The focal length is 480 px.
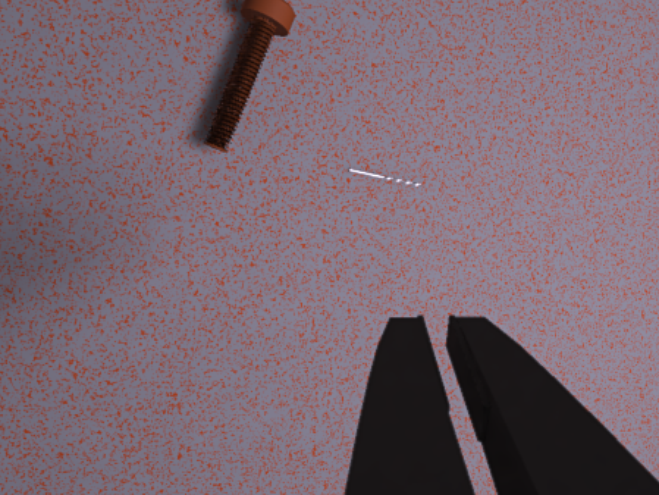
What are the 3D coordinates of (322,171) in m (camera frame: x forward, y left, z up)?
(0.326, 0.005, 0.052)

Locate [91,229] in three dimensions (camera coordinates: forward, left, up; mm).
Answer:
(290, 142, 11)

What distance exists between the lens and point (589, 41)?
37.0 cm

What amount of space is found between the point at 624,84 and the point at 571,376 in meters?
0.252

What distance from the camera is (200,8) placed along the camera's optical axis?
0.284 meters

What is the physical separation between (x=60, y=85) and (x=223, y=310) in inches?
6.47

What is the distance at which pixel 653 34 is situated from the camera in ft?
1.272

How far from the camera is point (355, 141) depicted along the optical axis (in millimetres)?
329

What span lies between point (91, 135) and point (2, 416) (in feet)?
0.579

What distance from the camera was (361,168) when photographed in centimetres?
33.4

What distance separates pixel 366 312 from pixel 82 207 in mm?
199

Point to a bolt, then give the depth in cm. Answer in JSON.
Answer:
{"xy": [263, 25], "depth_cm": 27.6}

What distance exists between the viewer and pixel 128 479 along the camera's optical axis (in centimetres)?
32.7

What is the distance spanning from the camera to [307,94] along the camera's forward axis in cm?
31.3

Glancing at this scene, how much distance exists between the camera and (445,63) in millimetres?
338
